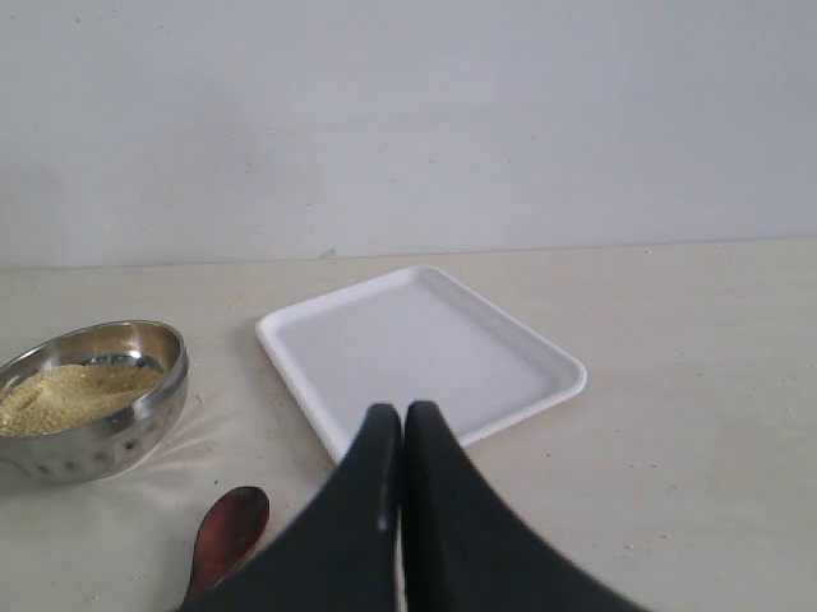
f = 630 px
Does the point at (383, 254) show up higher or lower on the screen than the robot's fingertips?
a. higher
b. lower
a. higher
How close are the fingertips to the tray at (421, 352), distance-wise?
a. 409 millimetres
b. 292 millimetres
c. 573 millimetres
a. 409 millimetres
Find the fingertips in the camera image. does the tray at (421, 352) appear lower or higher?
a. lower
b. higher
b. higher
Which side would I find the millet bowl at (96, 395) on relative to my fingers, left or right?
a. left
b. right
a. left
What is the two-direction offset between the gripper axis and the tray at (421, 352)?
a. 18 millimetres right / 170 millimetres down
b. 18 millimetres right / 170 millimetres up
a. 18 millimetres right / 170 millimetres down
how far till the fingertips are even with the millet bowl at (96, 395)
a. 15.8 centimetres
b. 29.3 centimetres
b. 29.3 centimetres
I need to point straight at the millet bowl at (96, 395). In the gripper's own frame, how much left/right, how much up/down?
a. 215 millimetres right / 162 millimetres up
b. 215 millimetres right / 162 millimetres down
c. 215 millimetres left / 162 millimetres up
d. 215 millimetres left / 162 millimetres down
d. 215 millimetres left / 162 millimetres down
